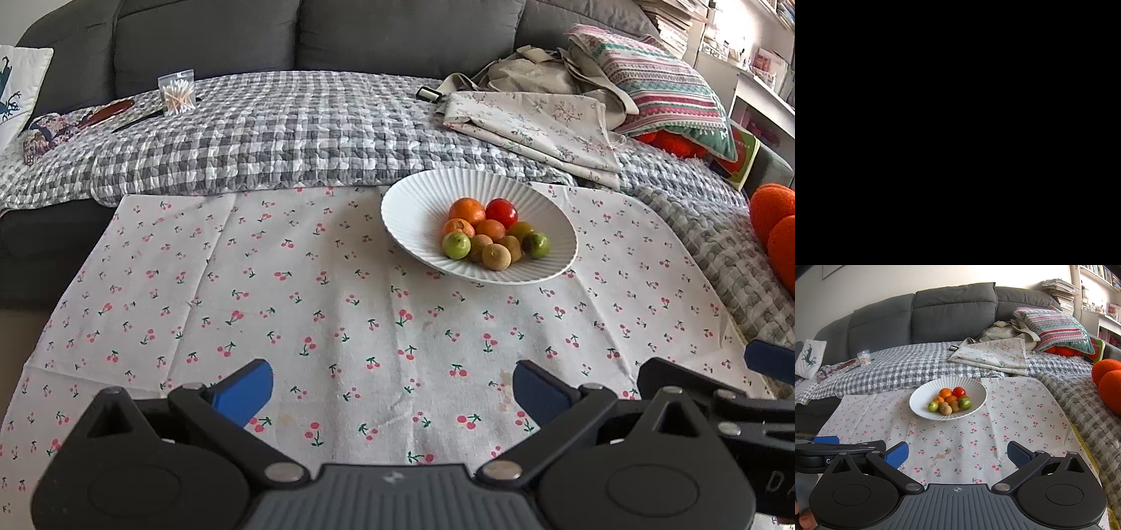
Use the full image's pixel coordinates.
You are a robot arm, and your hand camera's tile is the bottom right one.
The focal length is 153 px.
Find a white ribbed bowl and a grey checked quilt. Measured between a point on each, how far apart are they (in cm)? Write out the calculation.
White ribbed bowl: at (978, 398), depth ≈ 41.7 cm
Grey checked quilt: at (917, 366), depth ≈ 57.3 cm
Difference in the image plane ≈ 25.3 cm
Depth difference = 57.3 - 41.7 = 15.6 cm
Distance = √(difference in the image plane² + depth difference²) = √(25.3² + 15.6²) = 29.7 cm
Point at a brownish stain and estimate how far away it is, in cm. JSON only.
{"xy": [941, 456], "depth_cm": 30.7}
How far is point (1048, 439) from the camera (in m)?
0.30
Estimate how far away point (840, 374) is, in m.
0.68
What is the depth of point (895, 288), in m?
0.94
